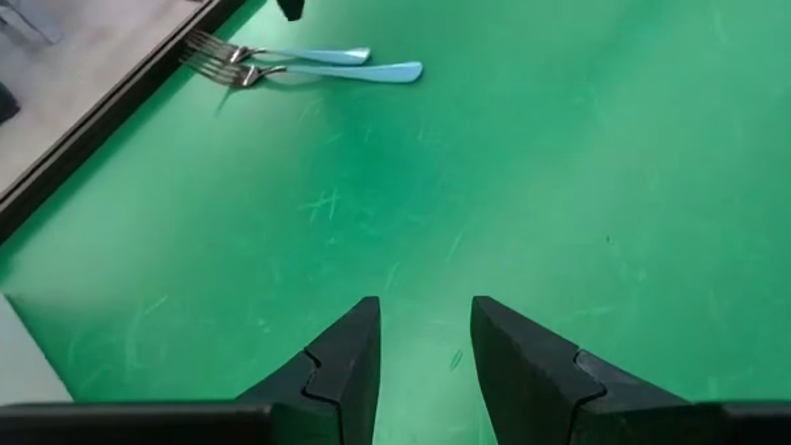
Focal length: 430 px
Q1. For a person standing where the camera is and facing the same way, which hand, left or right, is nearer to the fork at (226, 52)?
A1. left

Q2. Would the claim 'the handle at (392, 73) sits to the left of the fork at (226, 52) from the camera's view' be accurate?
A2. no

